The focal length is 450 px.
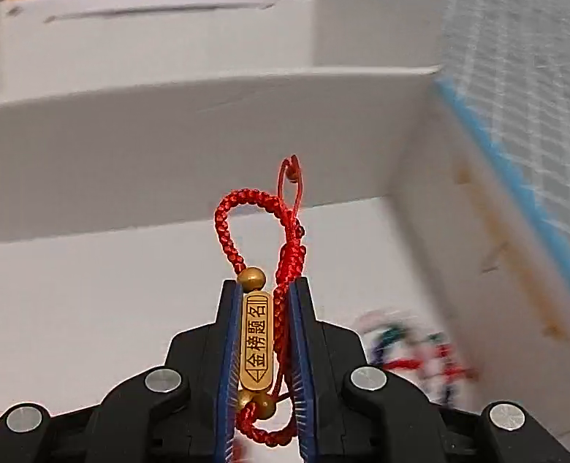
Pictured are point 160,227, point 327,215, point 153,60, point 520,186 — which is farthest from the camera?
point 153,60

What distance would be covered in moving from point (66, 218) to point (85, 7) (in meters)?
0.244

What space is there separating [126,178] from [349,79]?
15.0 centimetres

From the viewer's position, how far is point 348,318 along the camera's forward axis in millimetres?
288

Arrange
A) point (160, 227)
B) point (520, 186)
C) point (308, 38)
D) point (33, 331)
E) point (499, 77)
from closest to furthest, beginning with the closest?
1. point (520, 186)
2. point (33, 331)
3. point (160, 227)
4. point (308, 38)
5. point (499, 77)

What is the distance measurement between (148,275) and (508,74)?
556mm

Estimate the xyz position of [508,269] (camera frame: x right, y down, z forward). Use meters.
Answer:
(0.126, 0.023, 0.231)

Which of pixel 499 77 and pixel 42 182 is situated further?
pixel 499 77

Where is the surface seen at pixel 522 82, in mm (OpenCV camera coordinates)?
(343, -205, 553)

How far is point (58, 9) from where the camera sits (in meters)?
0.371

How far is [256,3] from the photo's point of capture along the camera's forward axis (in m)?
0.434

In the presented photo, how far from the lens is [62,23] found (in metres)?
0.376

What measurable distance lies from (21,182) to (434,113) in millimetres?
269

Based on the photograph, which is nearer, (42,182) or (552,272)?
(552,272)

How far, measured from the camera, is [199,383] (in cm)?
7.9

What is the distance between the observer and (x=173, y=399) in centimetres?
7.2

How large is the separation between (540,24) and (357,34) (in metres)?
0.590

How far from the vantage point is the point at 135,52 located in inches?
16.11

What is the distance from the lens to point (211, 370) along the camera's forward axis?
8.2 cm

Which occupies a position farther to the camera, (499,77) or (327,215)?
(499,77)

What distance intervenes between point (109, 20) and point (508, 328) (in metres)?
0.437

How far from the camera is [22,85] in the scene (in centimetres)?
38.1

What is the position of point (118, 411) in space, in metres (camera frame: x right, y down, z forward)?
(-0.027, 0.030, 0.066)
